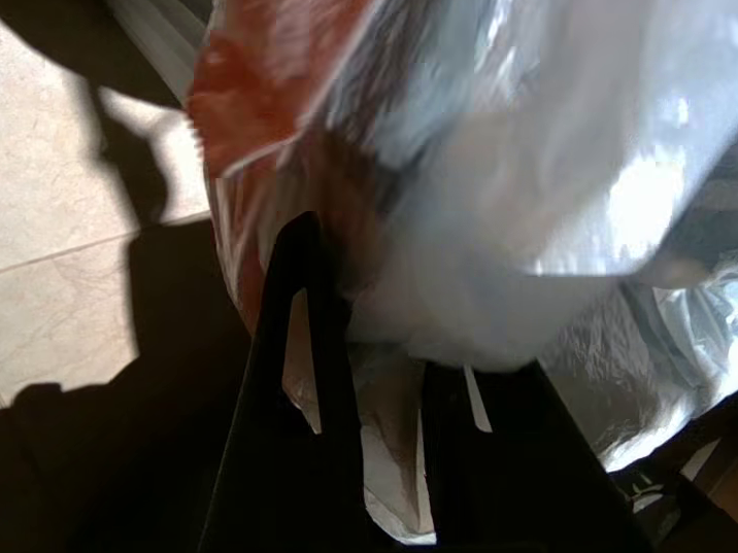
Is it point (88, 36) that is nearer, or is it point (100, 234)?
point (88, 36)

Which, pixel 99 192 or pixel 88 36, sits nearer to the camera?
pixel 88 36

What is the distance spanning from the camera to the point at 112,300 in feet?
1.471

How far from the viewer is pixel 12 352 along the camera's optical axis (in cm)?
43.2

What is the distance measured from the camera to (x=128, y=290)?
1.476 ft

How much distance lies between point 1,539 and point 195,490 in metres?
0.177

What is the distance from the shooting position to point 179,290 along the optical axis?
1.554 ft

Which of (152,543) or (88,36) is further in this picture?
(152,543)

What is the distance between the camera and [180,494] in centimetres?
52.6

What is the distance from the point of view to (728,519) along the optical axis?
1.360 metres

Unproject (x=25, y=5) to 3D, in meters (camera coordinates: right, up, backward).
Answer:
(-0.170, 0.133, -0.311)

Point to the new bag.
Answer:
(576, 88)

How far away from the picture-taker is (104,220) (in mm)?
408

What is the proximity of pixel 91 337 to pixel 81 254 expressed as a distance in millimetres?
73

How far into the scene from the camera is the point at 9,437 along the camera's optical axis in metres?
0.476

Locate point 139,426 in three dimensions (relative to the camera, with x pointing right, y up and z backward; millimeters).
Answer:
(-191, -124, -538)

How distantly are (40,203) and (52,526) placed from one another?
1.072 feet

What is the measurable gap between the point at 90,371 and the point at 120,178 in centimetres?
16.3
